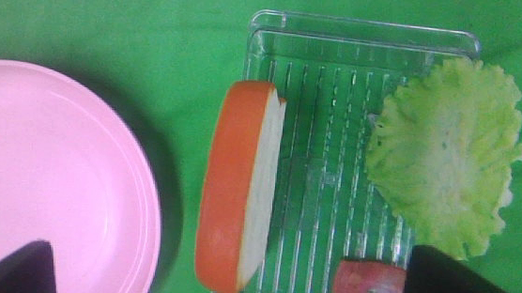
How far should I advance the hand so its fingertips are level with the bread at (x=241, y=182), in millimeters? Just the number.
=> 76
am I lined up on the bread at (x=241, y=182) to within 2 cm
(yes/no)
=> yes
